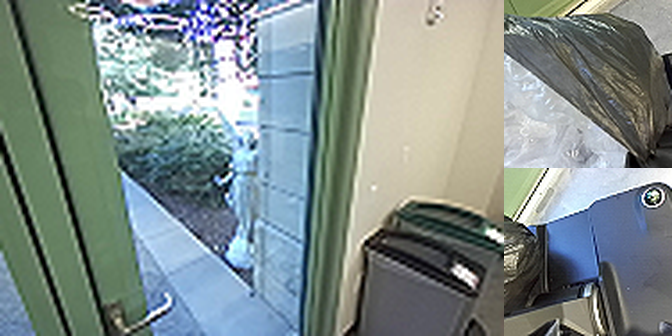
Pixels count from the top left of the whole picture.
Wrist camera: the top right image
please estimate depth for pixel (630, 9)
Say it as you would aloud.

ninety-two centimetres

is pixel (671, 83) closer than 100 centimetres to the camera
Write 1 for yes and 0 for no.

1

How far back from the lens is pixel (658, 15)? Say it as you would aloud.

eighty-nine centimetres

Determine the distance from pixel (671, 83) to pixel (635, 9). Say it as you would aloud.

sixty centimetres

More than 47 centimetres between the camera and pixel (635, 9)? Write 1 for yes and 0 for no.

1

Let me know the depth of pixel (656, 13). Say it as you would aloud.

eighty-nine centimetres

